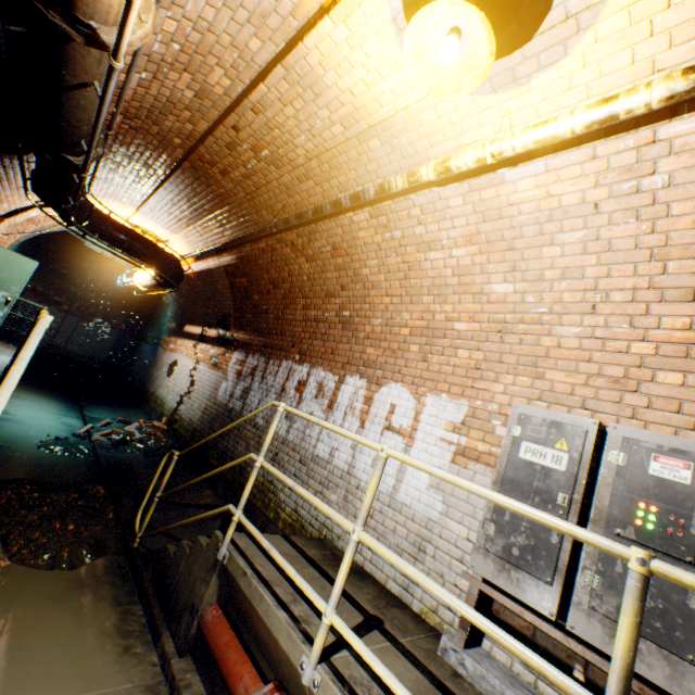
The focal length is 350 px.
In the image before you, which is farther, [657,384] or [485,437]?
[485,437]

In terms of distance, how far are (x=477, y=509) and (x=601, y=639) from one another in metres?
1.09

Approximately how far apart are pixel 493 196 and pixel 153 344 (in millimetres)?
12874

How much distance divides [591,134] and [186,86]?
11.7 feet

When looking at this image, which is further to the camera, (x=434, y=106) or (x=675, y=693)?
(x=434, y=106)

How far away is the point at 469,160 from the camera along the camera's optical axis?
247 cm

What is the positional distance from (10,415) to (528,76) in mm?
9819

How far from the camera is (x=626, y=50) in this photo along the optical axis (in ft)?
6.46

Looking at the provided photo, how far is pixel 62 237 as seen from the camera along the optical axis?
43.5 feet

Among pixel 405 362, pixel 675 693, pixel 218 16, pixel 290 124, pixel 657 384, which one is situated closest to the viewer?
pixel 675 693

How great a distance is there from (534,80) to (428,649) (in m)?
4.00

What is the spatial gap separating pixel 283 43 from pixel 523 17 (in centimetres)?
177

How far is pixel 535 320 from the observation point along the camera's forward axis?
9.89 feet

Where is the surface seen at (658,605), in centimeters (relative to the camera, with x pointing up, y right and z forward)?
(-140, 169, 188)

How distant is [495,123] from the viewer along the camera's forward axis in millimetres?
2613

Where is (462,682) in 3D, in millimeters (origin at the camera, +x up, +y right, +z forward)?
(-2197, 751, 2279)

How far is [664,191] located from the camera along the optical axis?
2.22 m

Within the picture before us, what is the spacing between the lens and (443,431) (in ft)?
11.4

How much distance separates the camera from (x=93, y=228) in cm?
553

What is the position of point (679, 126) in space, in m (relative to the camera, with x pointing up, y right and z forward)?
(1.30, 1.94, 2.04)

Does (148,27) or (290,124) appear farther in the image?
(290,124)

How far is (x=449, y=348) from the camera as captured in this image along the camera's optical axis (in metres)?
3.66

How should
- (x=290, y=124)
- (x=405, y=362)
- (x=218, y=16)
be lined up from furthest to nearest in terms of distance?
(x=405, y=362) → (x=290, y=124) → (x=218, y=16)
